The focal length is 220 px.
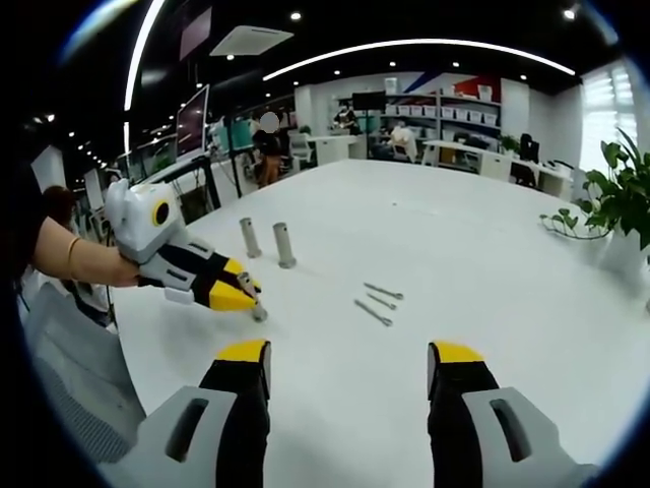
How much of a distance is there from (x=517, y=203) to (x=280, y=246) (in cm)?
70.3

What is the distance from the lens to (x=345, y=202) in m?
0.523

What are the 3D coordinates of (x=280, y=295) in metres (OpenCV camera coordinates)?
(-0.072, 0.059, 0.260)

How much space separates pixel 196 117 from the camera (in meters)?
0.517

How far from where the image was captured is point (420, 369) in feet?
0.530

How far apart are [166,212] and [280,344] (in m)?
0.177

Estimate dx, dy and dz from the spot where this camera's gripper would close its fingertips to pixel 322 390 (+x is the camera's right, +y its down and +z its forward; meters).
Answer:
(-0.017, 0.059, 0.028)

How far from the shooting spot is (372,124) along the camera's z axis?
3.789 metres

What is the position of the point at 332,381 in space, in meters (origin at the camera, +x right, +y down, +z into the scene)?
(-0.005, 0.115, 0.161)

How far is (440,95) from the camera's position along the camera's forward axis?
12.095 ft

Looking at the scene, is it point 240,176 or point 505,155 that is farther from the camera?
point 505,155

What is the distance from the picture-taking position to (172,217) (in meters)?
0.174

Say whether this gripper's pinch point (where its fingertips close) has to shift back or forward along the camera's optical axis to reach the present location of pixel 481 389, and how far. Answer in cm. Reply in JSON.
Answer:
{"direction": "back", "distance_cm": 5.6}

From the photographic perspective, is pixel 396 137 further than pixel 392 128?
No

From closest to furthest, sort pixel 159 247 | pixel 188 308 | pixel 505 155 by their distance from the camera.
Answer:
pixel 159 247 < pixel 188 308 < pixel 505 155

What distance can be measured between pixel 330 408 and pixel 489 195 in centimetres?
71.4

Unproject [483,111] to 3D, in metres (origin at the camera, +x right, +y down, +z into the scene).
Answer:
(3.307, -3.109, 3.307)

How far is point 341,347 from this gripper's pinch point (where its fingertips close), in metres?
0.074

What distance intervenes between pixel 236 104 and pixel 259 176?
0.907 meters

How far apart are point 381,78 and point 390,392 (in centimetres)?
630.0

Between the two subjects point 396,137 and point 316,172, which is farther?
point 396,137

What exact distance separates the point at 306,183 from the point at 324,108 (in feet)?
19.214

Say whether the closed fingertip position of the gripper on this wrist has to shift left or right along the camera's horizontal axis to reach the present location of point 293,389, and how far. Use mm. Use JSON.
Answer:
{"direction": "left", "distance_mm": 43}

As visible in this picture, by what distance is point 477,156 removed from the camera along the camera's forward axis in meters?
3.270

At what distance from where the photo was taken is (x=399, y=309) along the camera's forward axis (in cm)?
22.7

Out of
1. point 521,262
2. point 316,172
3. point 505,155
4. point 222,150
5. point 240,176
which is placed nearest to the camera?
point 521,262

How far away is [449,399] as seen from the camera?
0.250 ft
